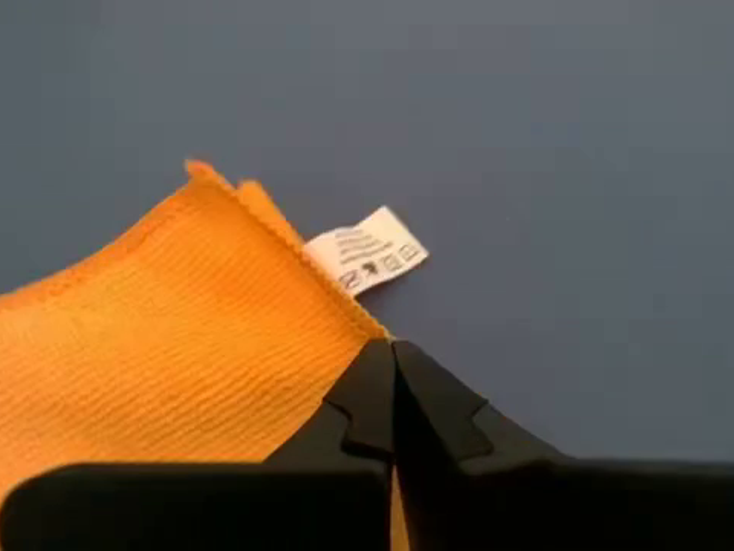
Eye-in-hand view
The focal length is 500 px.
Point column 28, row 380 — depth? Approx. 127 millimeters
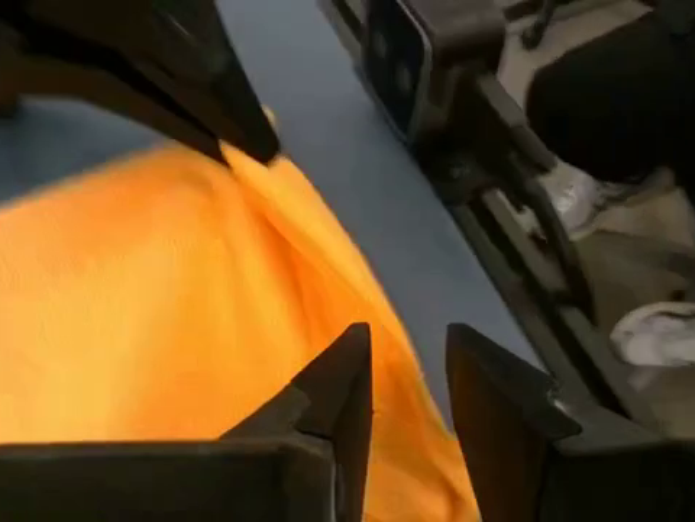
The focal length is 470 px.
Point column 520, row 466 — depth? Approx. 65 millimeters
